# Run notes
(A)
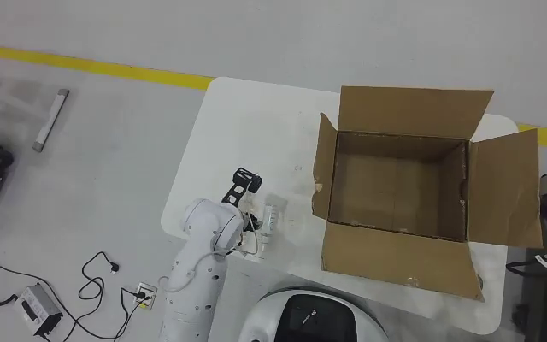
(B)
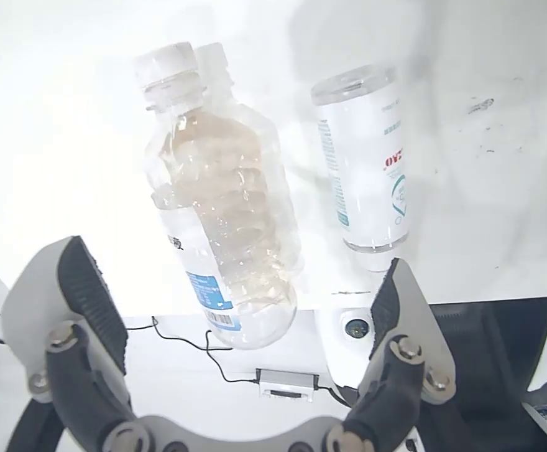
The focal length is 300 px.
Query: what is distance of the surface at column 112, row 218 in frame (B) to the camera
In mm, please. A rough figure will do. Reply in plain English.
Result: 227 mm or so.
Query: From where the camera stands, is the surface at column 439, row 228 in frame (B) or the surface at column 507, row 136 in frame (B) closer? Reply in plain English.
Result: The surface at column 507, row 136 in frame (B) is closest.
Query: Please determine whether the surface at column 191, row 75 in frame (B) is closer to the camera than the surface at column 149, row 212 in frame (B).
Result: Yes.
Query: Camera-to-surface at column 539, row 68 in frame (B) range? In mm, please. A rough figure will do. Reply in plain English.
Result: 157 mm, roughly.
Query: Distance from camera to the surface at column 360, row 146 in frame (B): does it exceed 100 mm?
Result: Yes.
